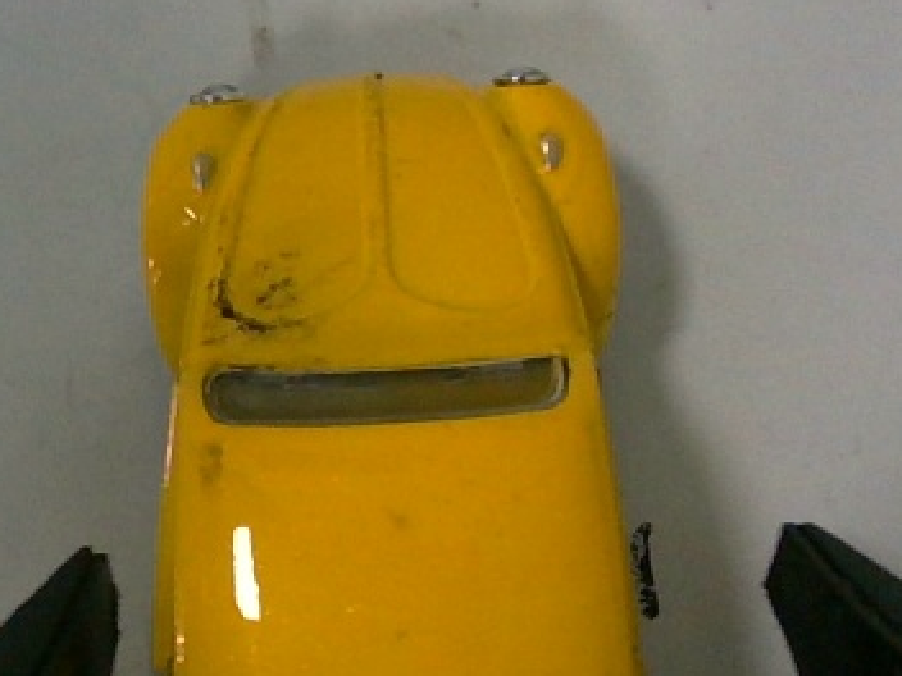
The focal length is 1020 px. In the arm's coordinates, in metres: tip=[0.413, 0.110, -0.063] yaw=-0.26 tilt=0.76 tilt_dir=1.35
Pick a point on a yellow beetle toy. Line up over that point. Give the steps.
Yellow beetle toy: at (390, 446)
Going straight down, the gripper lands at: (396, 558)
Offset right in the image ≈ -0.001 m
Offset up in the image ≈ 0.009 m
Image right, in the arm's axes = (cos(yaw), sin(yaw)) = (cos(-0.26), sin(-0.26)) = (0.966, -0.257)
Image up, in the arm's axes = (-sin(yaw), cos(yaw)) = (0.257, 0.966)
Move = offset right × image right + offset up × image up = -0.001 × (0.966, -0.257) + 0.009 × (0.257, 0.966) = (0.001, 0.009) m
Target = tip + move = (0.413, 0.110) + (0.001, 0.009) = (0.414, 0.119) m
Length of the move = √(0.001² + 0.009²) = 0.009 m
Already lined up (within 0.02 m)? 0.009 < 0.02, so yes
